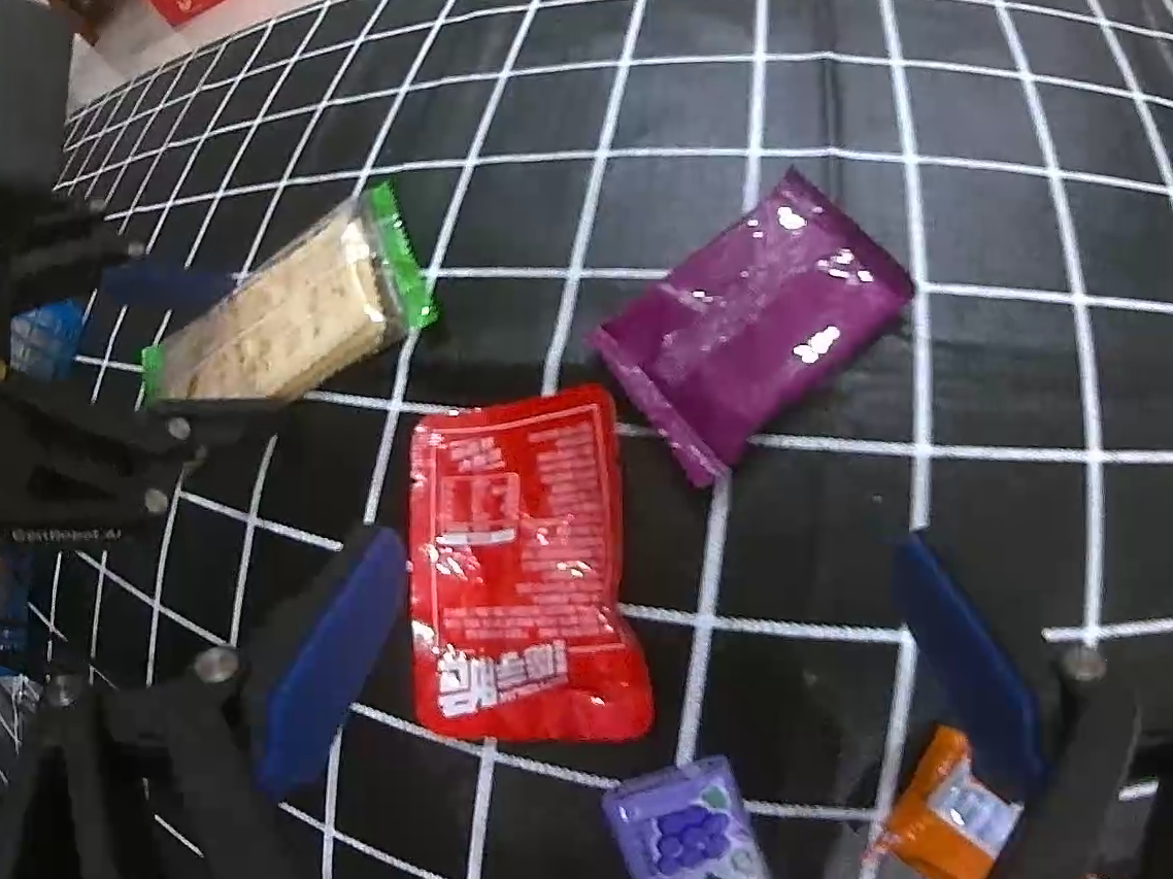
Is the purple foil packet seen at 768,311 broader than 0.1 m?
no
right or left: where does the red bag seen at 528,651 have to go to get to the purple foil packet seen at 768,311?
right
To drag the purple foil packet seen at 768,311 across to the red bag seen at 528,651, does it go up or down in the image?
down
